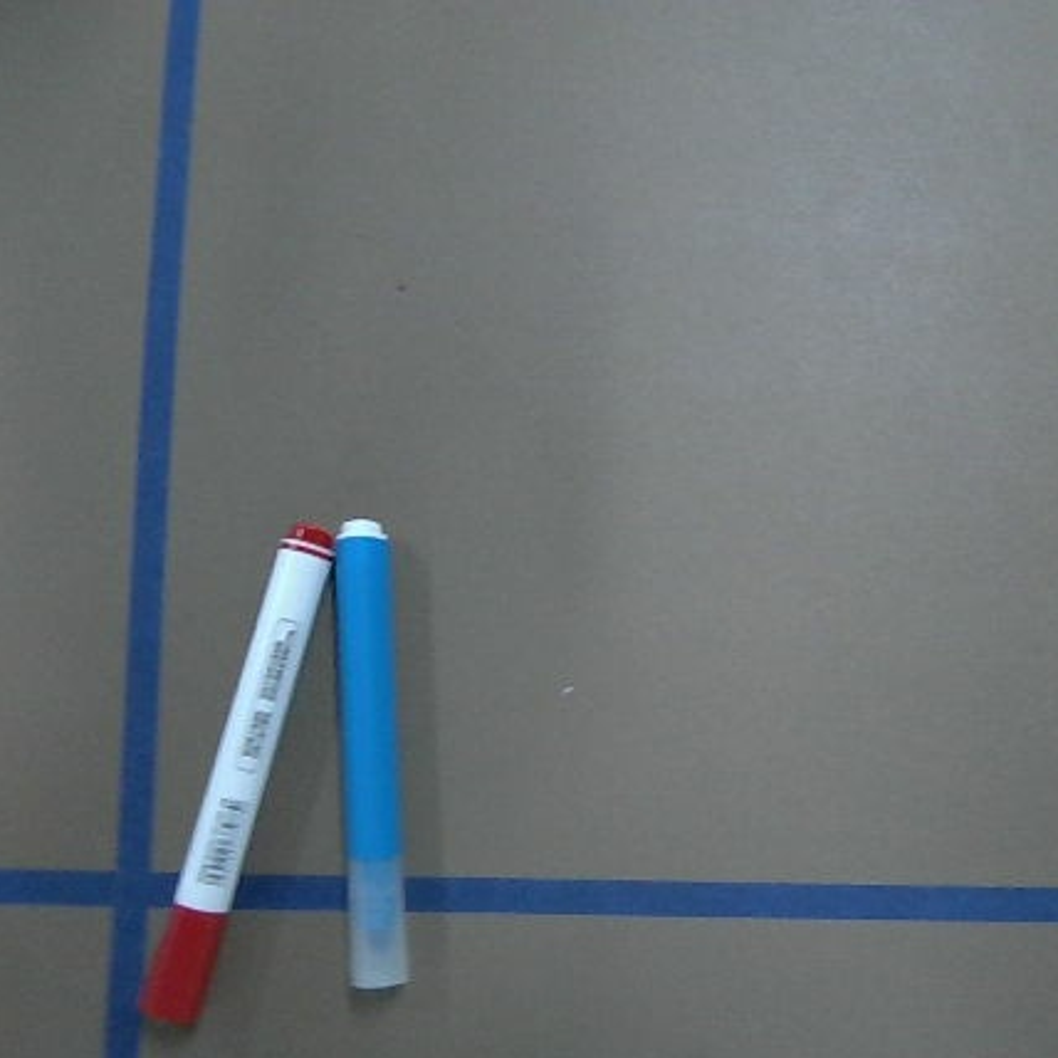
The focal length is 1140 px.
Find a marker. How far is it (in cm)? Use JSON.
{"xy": [186, 952], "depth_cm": 31.4}
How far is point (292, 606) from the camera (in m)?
0.330
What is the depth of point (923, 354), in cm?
36.1
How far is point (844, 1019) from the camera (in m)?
0.327
